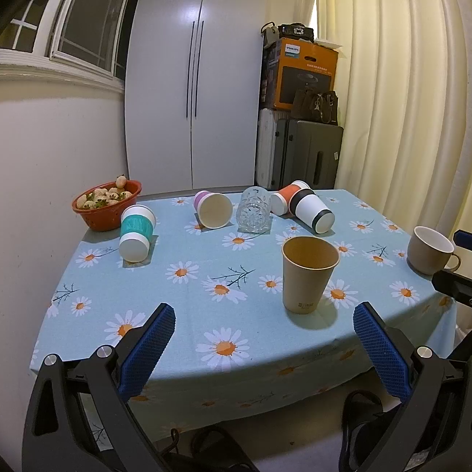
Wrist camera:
(1) If a detector's box slid from the brown paper cup near (310, 259) onto the beige mug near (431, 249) by mistake, did it slide left or right?
Solution: right
(2) Left or right: which direction should I push the teal-banded cup near (138, 220) to close its gap with the photo's centre line?
Solution: right
(3) If the frame stays fixed, which way must the picture move to put the teal-banded cup near (138, 220) in the centre, right or left?
Solution: right
(4) Shifting the brown paper cup near (310, 259) which way, left or right in the camera view, would widen the horizontal gap between it and the beige mug?
Solution: left
